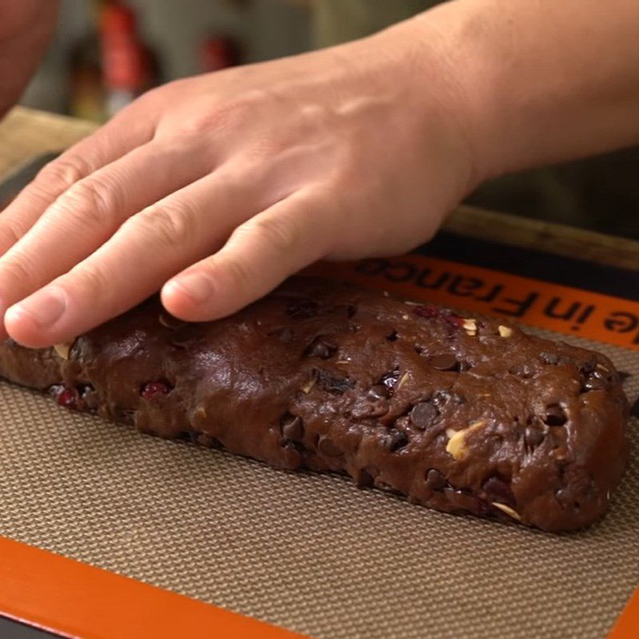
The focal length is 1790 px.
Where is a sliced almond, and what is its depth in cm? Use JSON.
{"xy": [460, 440], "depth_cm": 47.3}
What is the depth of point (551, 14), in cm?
58.4
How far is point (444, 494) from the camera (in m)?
0.479
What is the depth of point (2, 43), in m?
0.646
